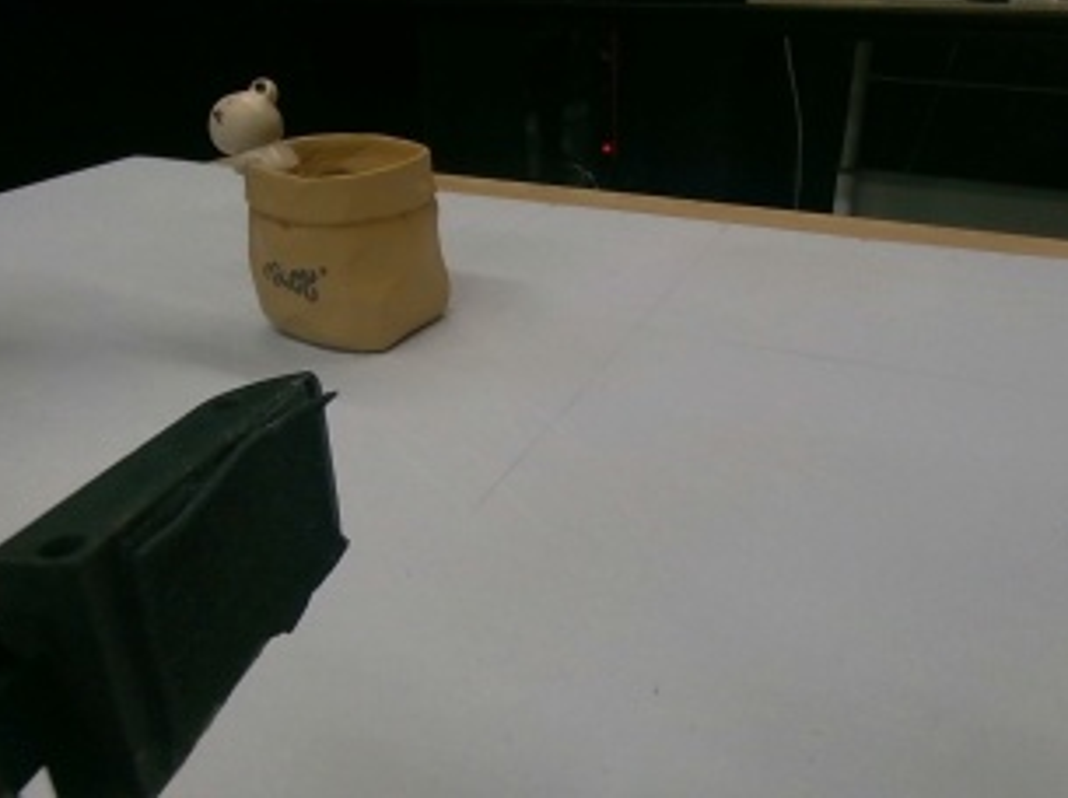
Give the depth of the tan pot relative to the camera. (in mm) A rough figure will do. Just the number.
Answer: 299
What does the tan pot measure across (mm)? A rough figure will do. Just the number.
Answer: 78
